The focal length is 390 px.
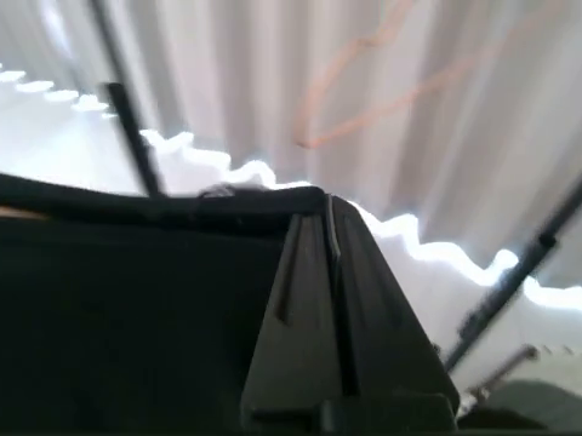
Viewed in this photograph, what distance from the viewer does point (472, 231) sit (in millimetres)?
1334

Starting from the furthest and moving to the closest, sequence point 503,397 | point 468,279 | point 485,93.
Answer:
point 468,279, point 485,93, point 503,397

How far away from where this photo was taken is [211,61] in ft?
4.316

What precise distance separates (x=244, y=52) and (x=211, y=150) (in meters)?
0.464

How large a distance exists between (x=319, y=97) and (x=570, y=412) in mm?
1023

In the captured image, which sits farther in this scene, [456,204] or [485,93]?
[456,204]

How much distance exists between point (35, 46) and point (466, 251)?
1.958 m

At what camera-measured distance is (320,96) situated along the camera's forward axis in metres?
1.254

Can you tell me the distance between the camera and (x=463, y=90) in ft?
3.372

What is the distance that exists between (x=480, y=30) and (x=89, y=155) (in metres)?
1.433

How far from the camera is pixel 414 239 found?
1377 millimetres

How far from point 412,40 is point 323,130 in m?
0.429

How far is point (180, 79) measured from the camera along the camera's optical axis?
146.9 cm

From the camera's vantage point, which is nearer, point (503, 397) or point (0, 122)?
point (503, 397)

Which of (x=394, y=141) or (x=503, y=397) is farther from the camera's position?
(x=394, y=141)

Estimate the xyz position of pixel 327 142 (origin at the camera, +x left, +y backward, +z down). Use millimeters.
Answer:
(-128, -1354, -263)

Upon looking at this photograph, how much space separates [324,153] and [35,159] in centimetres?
115.7

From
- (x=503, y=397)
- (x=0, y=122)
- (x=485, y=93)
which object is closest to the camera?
(x=503, y=397)

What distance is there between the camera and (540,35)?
2.808ft

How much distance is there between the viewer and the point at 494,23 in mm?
881

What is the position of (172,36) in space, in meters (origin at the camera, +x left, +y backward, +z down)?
(0.405, -1.330, -0.622)

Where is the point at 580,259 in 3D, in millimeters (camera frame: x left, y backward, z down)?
(-921, -1227, 133)

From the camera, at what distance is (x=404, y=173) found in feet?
4.323
